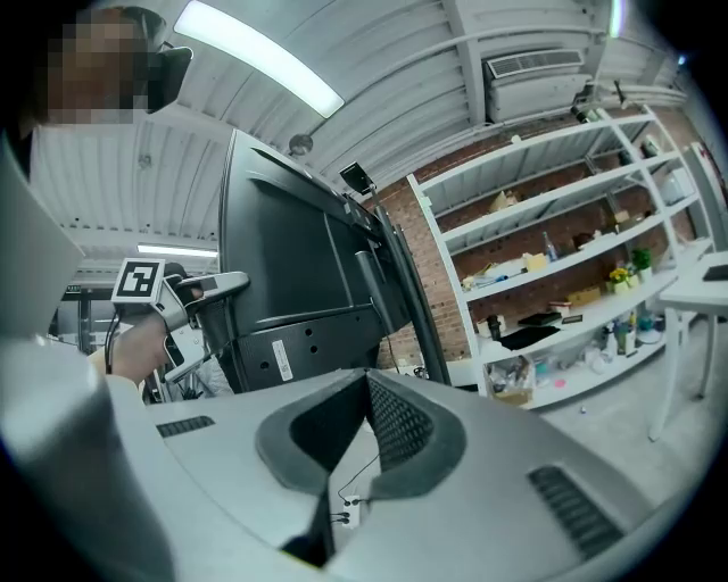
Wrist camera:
Please tell me the depth of pixel [412, 330] as seen from the camera. No need to be exact. -> 1.8 metres
What's the z-distance of pixel [509, 183] from the camera? No need to be exact. -> 1.2 metres
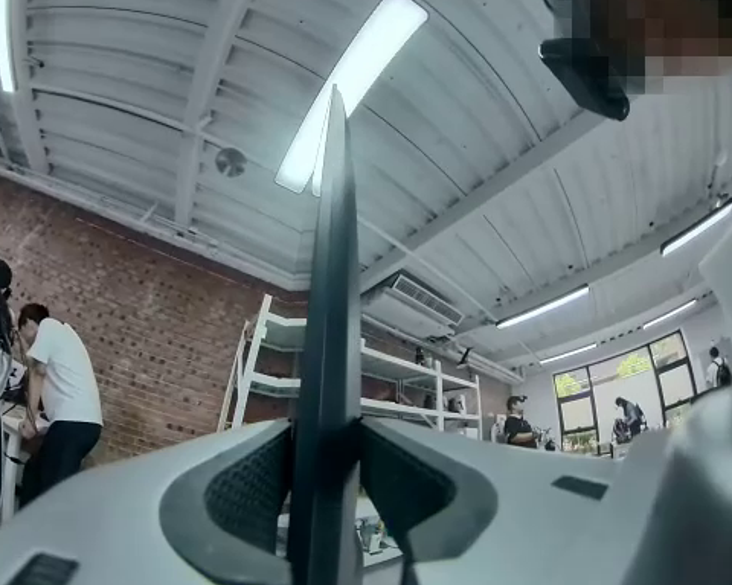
Please tell me the depth of pixel [223, 241] as seen from the camera. No need to be exact. -> 2.2 metres
What's the z-distance of pixel [208, 137] from the camera? No need to be exact. -> 1.1 metres
